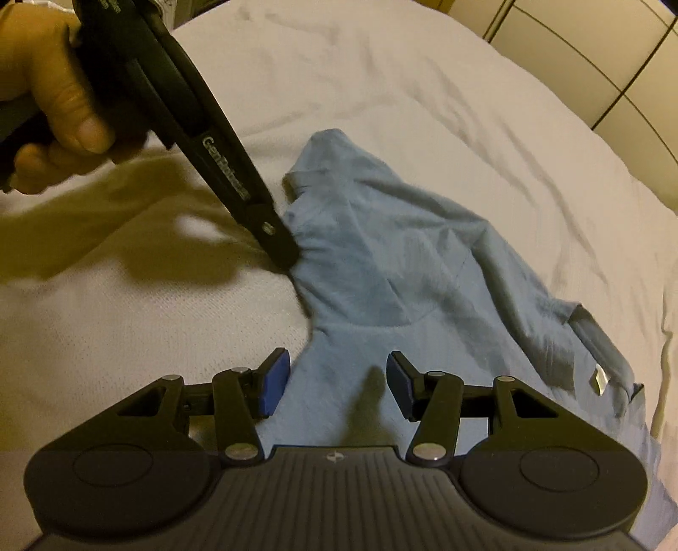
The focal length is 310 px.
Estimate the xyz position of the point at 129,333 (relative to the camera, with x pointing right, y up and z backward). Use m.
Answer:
(-0.121, -0.031, -0.154)

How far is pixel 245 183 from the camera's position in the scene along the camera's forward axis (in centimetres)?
13.1

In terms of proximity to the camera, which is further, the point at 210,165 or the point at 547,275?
the point at 547,275

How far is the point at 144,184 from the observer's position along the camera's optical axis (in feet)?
0.642

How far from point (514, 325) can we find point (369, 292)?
134 mm

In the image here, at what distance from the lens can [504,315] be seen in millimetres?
232

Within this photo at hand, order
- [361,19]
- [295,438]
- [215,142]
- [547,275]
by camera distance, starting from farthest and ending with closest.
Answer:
[361,19], [547,275], [295,438], [215,142]

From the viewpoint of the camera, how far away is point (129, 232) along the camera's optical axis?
0.586 ft

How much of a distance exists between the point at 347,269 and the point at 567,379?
0.226 meters

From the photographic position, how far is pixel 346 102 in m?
0.306

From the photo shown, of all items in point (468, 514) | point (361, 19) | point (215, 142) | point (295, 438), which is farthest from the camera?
point (361, 19)

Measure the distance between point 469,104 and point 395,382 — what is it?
16.94 inches

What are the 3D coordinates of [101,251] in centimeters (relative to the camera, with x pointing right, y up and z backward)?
(-15.6, 2.0, -16.7)

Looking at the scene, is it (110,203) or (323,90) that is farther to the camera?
(323,90)

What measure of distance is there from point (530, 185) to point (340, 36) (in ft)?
1.175

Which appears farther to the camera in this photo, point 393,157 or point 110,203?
point 393,157

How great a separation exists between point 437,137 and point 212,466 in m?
0.374

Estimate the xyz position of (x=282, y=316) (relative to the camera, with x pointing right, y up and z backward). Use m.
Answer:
(-0.032, -0.021, -0.187)

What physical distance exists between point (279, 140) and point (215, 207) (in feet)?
0.304

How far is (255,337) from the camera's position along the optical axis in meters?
0.177

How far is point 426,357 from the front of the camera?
198 millimetres

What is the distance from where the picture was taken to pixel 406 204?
24.6 cm

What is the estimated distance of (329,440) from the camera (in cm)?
15.8
